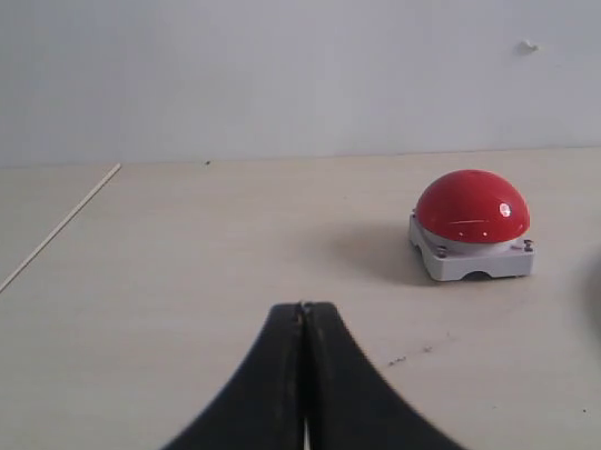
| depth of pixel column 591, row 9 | 58.2 cm |
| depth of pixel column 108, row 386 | 39.6 cm |
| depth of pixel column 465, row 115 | 66.3 cm |
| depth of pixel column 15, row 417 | 38.0 cm |
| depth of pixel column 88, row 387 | 39.7 cm |
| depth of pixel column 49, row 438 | 36.3 cm |
